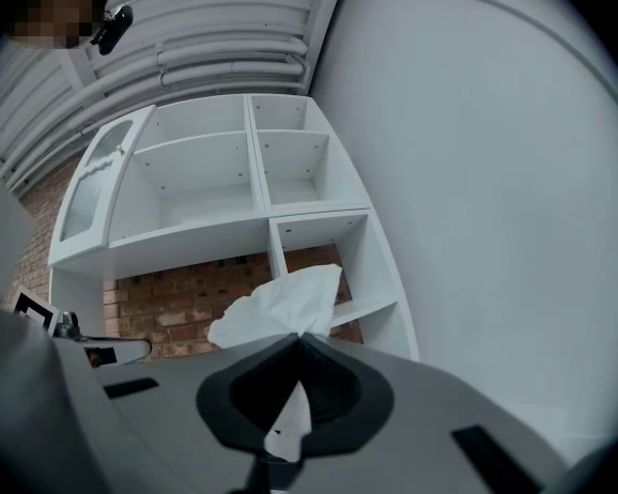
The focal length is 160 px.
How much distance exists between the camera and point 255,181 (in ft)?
1.273

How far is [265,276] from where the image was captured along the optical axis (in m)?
0.598

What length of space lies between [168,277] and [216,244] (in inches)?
12.91

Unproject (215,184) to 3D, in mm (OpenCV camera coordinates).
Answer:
(-380, -261, 582)

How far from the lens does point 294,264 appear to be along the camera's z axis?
2.101ft

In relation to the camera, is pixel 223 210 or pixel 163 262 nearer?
pixel 163 262

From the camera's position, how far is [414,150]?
48.0cm

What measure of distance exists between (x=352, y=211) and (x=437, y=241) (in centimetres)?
33.8

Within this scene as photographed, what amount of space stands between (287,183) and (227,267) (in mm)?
445

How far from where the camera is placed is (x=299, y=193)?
70.0 centimetres

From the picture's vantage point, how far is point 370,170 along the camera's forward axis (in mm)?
698

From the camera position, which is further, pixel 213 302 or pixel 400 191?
pixel 400 191

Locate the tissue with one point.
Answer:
[280,303]

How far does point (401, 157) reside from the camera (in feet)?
1.761

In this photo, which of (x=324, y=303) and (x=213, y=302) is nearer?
(x=324, y=303)

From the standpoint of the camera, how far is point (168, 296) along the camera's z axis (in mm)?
468

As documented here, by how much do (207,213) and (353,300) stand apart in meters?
0.643

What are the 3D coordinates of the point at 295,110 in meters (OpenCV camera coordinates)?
(-0.055, -0.661, 0.653)
